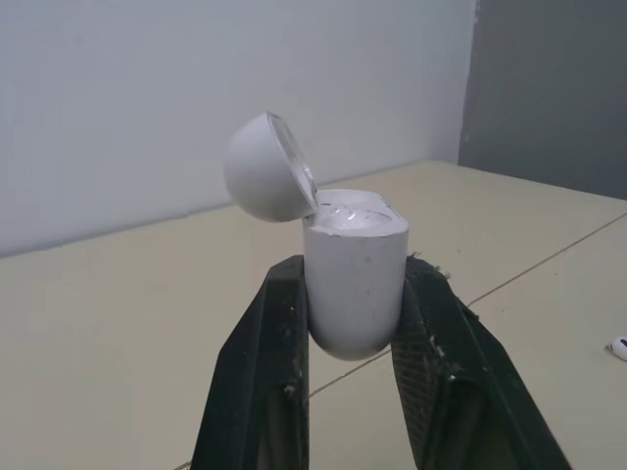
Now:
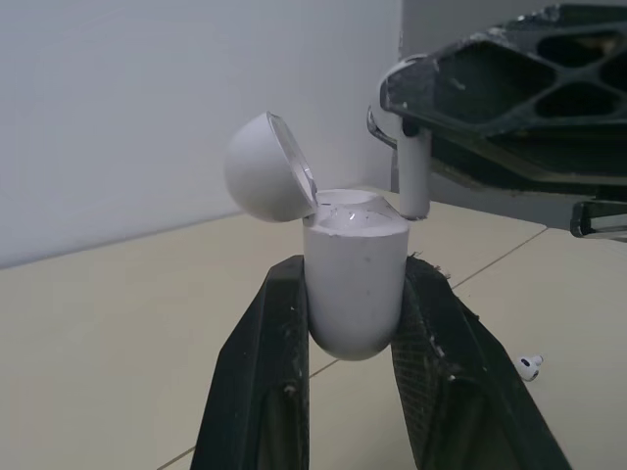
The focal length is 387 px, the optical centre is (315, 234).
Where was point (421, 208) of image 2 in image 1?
moved
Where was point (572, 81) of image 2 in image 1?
moved
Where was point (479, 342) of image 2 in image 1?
on the gripper
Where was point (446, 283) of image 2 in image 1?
on the gripper
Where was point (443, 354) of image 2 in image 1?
on the gripper
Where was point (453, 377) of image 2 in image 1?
on the gripper
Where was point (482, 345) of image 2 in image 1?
on the gripper
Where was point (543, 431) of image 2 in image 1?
on the gripper
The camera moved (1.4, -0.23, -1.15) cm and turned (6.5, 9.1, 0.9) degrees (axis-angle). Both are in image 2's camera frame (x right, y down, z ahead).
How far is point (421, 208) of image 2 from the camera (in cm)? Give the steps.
In image 1: it moved, so can't triangulate
Estimated depth: about 7.9 cm
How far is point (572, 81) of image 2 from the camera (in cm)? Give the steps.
In image 1: it moved, so can't triangulate
Estimated depth: about 6.1 cm
